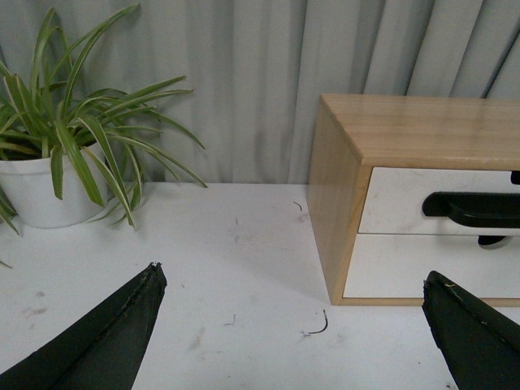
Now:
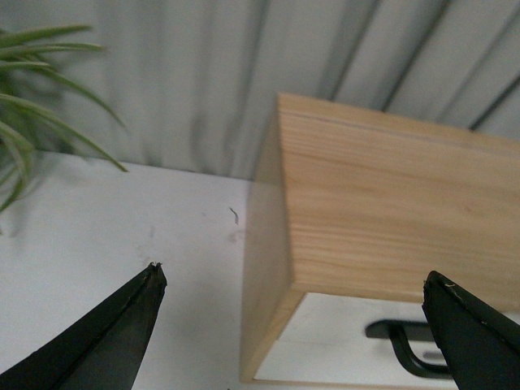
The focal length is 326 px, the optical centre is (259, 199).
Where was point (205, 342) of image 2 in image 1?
[297, 283]
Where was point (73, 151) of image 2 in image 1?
[165, 179]
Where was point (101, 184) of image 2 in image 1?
[190, 197]
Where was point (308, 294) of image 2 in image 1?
[374, 169]
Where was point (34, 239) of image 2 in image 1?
[151, 232]
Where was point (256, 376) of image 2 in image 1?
[345, 292]
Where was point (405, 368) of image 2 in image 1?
[460, 222]
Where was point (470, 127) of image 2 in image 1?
[480, 99]
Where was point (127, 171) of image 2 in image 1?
[207, 186]
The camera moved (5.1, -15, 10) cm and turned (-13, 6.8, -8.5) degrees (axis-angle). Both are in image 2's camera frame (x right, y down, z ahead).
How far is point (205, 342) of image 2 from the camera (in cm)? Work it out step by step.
Same point in image 1: (297, 283)
Lens distortion: small
Without the rotation = (297, 283) rotated by (13, -6.8, 8.5) degrees = (251, 209)
Disparity in y = 209 − 342 = -133 px
Pixels from centre = 209 − 199 = 10 px
Depth = (focal length × move down − pixels from centre × move ahead) / disparity = (326 × (-15) − 10 × 10) / (-133) = (-4890 − 100) / (-133) = -4990 / (-133) = 37.5 cm
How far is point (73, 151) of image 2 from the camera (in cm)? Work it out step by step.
Same point in image 1: (165, 179)
Lens distortion: small
Without the rotation = (165, 179) rotated by (13, -6.8, 8.5) degrees = (126, 82)
Disparity in y = 82 − 151 = -69 px
Pixels from centre = 82 − 199 = -117 px
Depth = (focal length × move down − pixels from centre × move ahead) / disparity = (326 × (-15) − (-117) × 10) / (-69) = (-4890 − (-1170)) / (-69) = -3720 / (-69) = 53.9 cm
